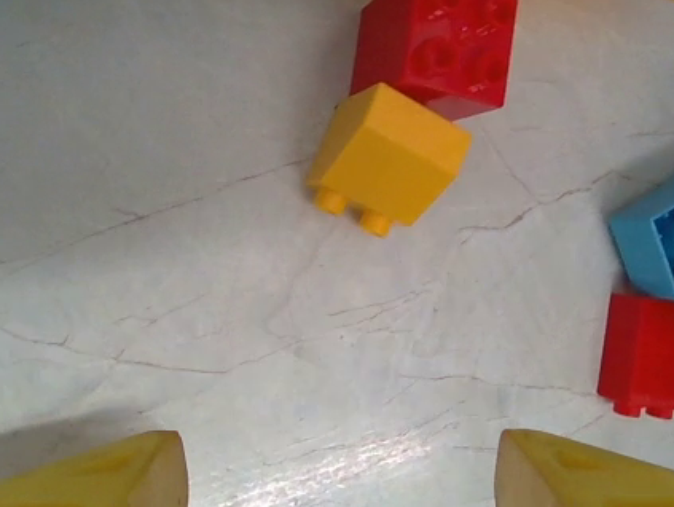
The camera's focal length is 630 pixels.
[request] Camera distance of pixel (252,391) in m? A rough figure will do.
[reply] Approximately 0.19 m
[request] What's the range from the camera to pixel (364,450) in m? A rough figure will do.
[reply] Approximately 0.20 m
[request] Pixel (611,78) or pixel (104,479): which one is nearer the camera?
[reply] Pixel (104,479)
[request] Give me the direct distance from pixel (577,77) to pixel (402,488). Measure in m. A rough figure will do.
[reply] Approximately 0.16 m
[request] What distance is pixel (577,77) from the camera at in m? A rough figure will do.
[reply] Approximately 0.22 m
